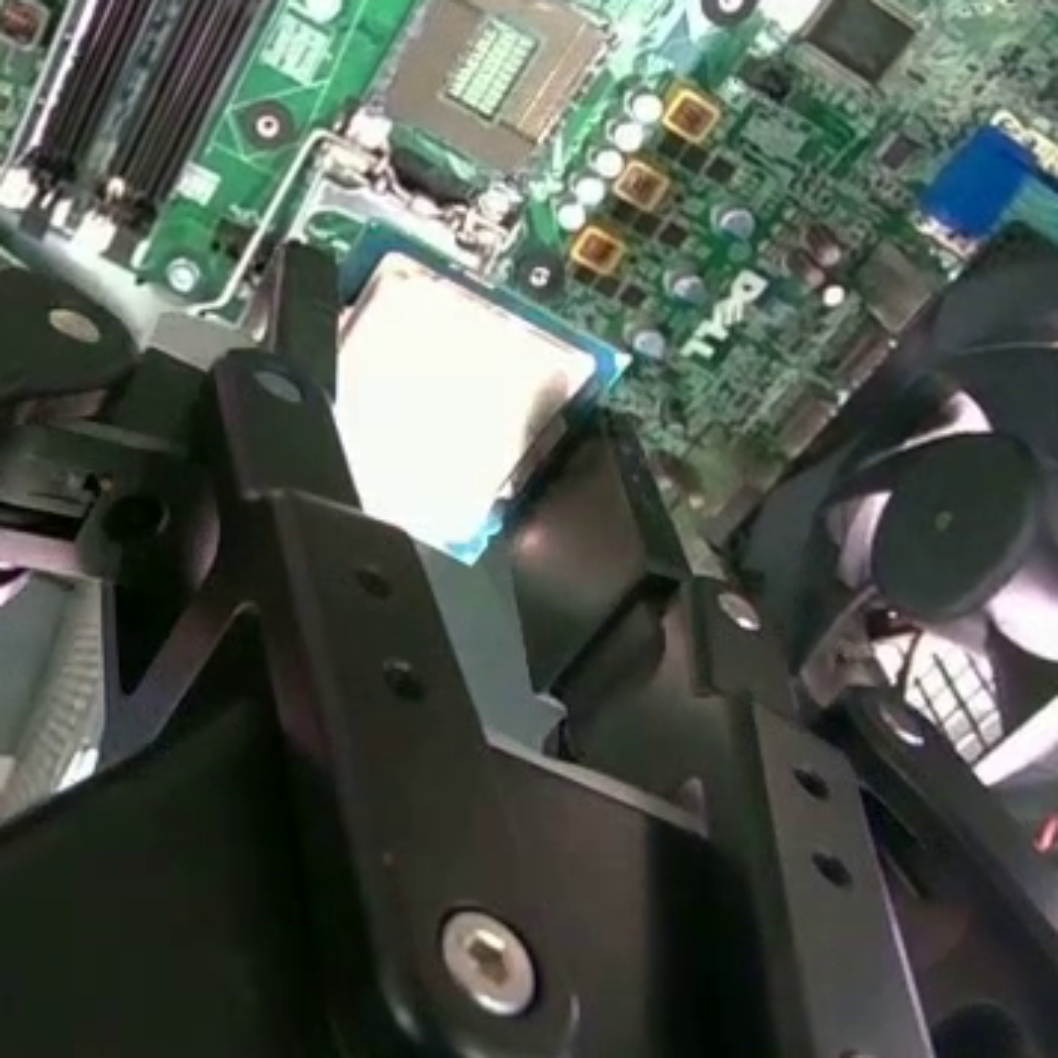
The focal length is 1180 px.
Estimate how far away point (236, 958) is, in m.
0.06
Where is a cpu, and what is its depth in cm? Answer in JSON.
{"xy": [450, 384], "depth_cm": 14.8}
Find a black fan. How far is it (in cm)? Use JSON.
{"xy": [985, 533], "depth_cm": 20.0}
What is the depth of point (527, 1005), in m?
0.06
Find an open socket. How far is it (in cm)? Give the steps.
Pixel: (500, 57)
Endpoints: (418, 22), (569, 104)
Size in the image = √((569 - 418)² + (104 - 22)²) = 172 px
Actual size ≈ 3.9 cm
Depth = focal length · actual size / size in the image = 1180 · 3.9 / 172 = 26.8 cm
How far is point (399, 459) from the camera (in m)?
0.15
